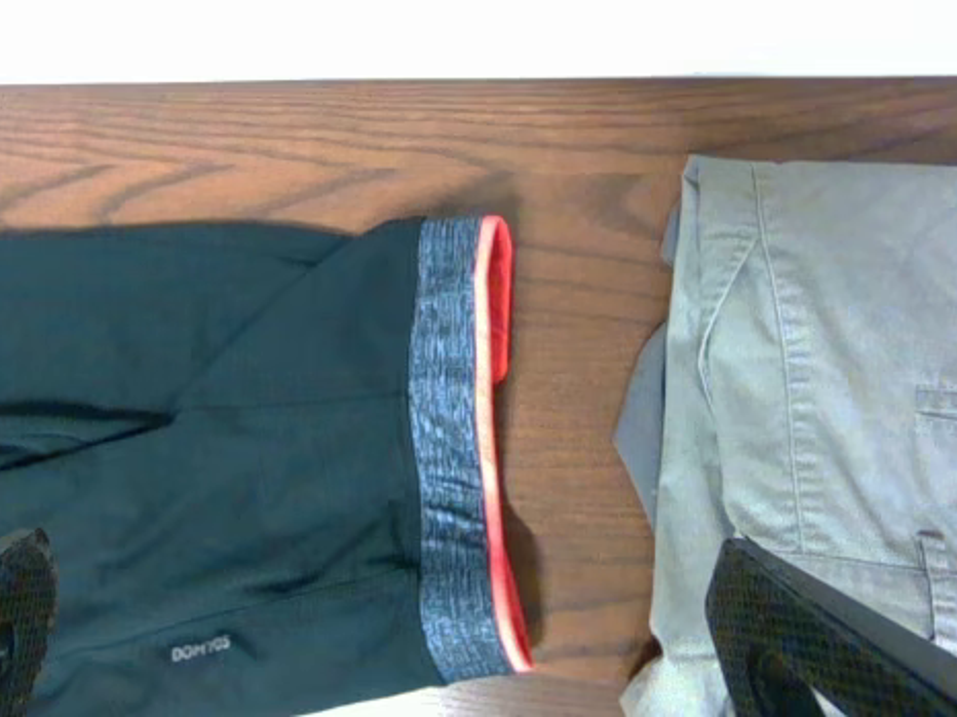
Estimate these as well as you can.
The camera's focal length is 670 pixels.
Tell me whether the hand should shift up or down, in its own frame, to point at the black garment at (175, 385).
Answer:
Down
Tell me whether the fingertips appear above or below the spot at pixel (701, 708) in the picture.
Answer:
Above
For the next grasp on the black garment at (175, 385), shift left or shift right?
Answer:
Left
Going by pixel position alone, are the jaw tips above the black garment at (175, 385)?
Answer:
No
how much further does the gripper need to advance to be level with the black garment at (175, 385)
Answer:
Around 307 millimeters
